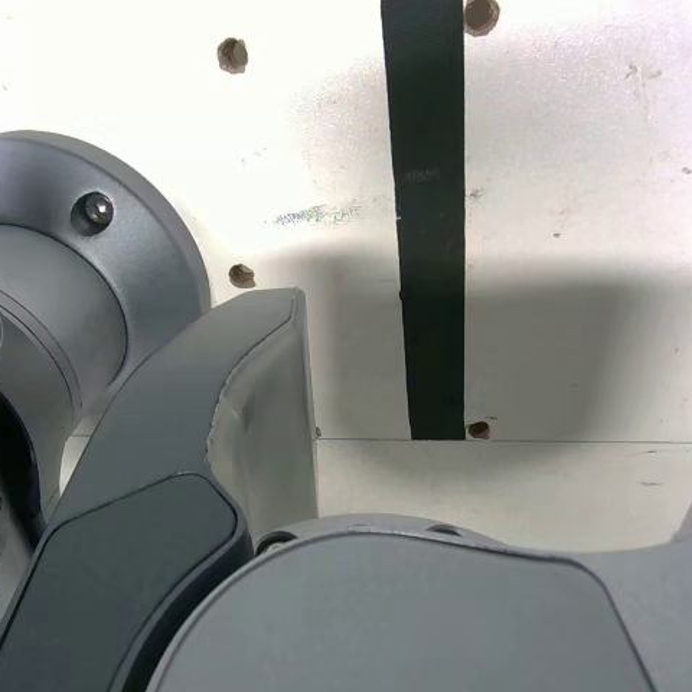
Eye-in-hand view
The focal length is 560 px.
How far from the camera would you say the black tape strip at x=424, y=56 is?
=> 14.5 centimeters, roughly.
